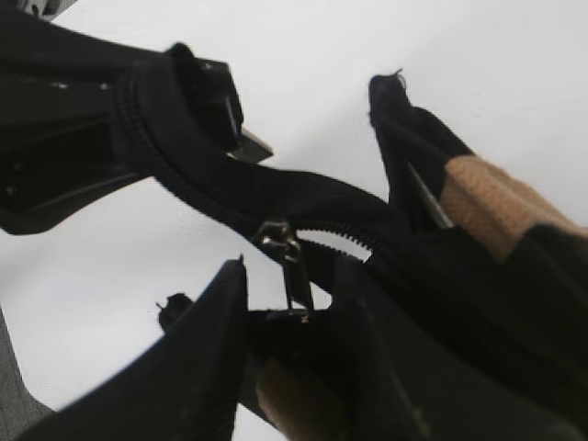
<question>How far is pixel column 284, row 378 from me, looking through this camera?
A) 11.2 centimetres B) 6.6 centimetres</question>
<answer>A) 11.2 centimetres</answer>
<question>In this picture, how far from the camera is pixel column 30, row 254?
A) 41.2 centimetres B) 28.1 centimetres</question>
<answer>A) 41.2 centimetres</answer>
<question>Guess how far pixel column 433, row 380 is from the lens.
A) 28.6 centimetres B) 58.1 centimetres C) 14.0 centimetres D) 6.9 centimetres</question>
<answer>D) 6.9 centimetres</answer>
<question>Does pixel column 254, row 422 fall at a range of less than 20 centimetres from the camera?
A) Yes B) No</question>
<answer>B) No</answer>
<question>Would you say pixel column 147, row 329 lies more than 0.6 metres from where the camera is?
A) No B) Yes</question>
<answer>A) No</answer>
